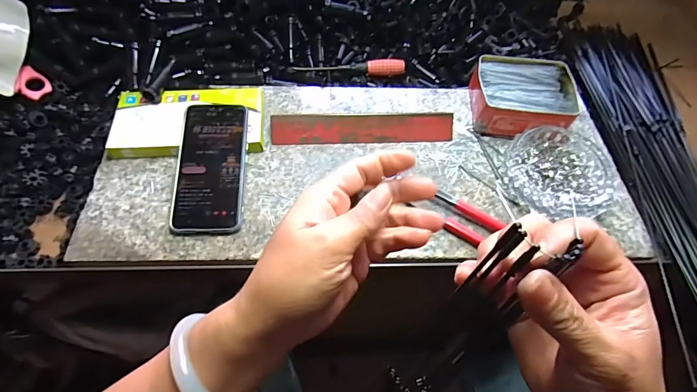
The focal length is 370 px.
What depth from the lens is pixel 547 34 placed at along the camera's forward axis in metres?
0.615

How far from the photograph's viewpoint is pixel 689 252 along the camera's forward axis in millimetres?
422

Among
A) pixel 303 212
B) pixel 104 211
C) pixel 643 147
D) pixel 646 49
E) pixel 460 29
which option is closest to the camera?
pixel 303 212

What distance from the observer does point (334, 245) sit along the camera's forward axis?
0.655 feet

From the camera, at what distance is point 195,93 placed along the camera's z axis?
49.0 cm

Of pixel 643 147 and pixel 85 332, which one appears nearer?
pixel 643 147

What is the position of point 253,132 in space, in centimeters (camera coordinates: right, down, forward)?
(-11.5, -7.8, 45.6)

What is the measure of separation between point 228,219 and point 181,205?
0.055 meters

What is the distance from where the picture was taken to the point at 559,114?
0.467 metres

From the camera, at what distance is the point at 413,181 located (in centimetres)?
24.5

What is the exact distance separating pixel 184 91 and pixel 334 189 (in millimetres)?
361

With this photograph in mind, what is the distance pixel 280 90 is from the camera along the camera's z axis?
0.531m

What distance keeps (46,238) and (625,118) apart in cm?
75.3

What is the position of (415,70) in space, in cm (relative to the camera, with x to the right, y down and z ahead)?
(10.3, -19.4, 57.8)

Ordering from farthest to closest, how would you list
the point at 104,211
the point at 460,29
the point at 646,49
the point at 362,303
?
the point at 362,303, the point at 646,49, the point at 460,29, the point at 104,211

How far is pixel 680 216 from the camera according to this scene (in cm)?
44.2

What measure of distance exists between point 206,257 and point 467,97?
0.405 meters

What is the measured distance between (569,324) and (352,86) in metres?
0.441

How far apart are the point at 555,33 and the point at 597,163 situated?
29.2 cm

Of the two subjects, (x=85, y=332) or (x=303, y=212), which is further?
(x=85, y=332)

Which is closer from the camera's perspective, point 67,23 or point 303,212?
point 303,212

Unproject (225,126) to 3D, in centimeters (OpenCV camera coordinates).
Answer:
(-14.6, -8.3, 44.7)

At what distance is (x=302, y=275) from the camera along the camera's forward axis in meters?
0.191
